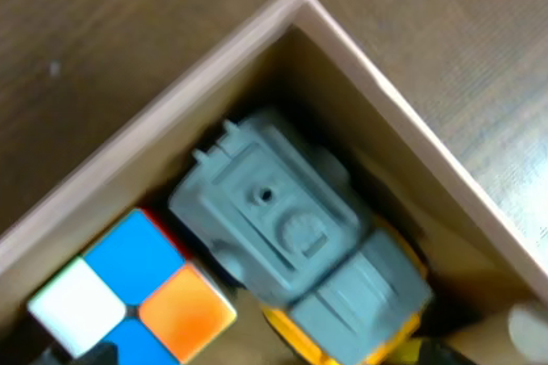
In the camera image, the colour cube located at 136,302 is present on which side of the wooden peg: left or right?
left
Which side of the wooden peg needs a block so the colour cube located at 136,302 can't slide sideways into it, left or right, from the camera's view?
left
